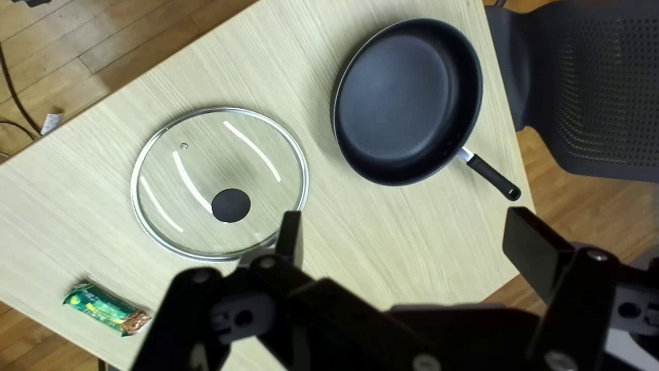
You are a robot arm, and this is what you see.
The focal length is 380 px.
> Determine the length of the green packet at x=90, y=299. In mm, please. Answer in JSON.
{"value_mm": 127}
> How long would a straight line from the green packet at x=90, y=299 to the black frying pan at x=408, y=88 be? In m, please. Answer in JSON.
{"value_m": 0.629}
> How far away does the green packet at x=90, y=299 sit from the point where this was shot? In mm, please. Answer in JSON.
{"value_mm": 597}
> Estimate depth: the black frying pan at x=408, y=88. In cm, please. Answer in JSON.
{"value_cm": 66.6}
